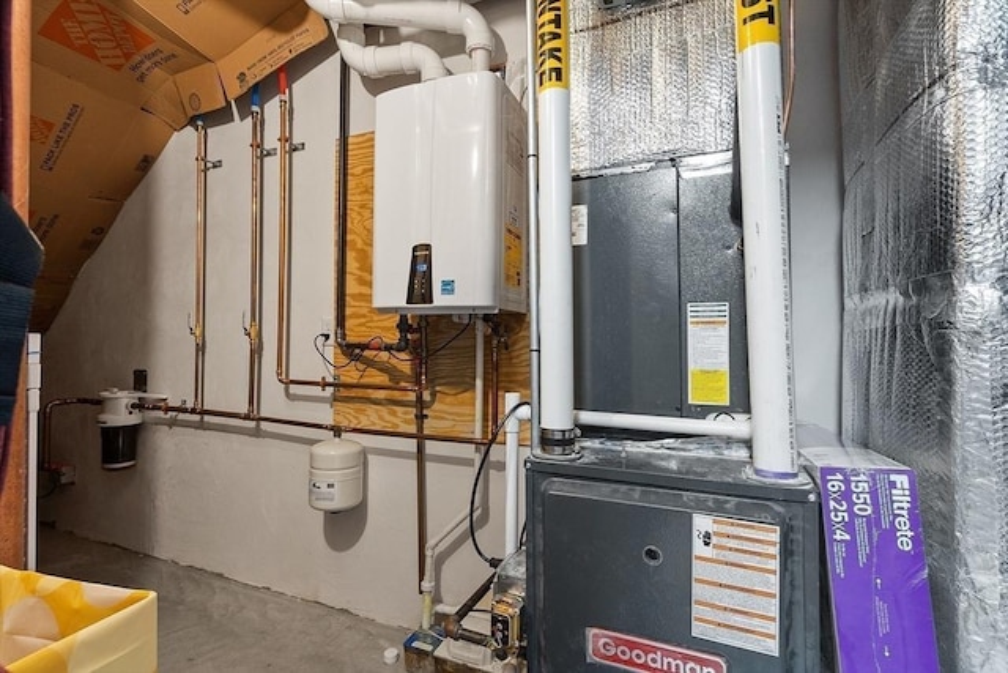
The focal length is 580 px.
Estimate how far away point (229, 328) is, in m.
1.990
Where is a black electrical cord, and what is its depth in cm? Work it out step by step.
Location: (476, 484)
Opposite edges: (476, 554), (514, 405)
Span in the image = sqrt((514 - 476)^2 + (554 - 405)^2) = 154 px
Actual span: about 37.5 cm
Depth = focal length * actual span / span in the image = 580 * 37.5 / 154 = 141.2 cm
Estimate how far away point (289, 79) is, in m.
1.876
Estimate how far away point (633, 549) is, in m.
0.874
